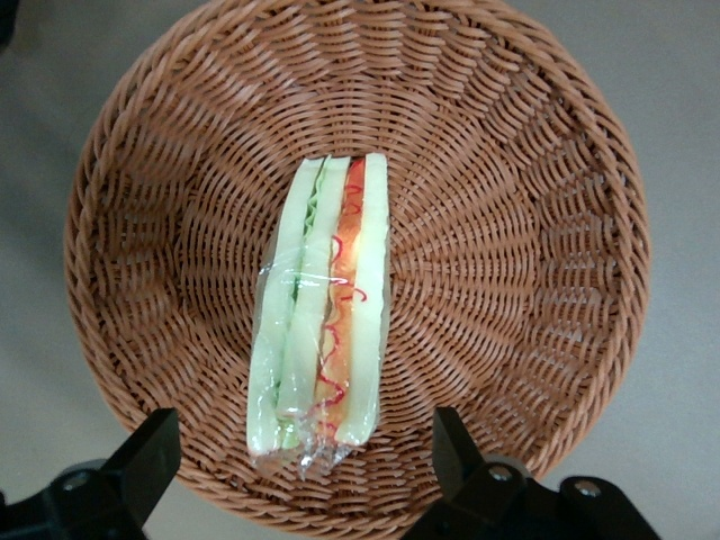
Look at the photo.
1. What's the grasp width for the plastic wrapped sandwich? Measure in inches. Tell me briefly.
Around 2.1 inches across.
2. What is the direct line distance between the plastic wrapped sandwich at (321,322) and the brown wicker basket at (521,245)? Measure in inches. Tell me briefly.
About 5.5 inches, straight-line.
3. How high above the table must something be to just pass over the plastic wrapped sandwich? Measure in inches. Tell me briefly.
It reaches 5.1 inches.
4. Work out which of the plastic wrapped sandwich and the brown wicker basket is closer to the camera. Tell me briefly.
Closer: the plastic wrapped sandwich
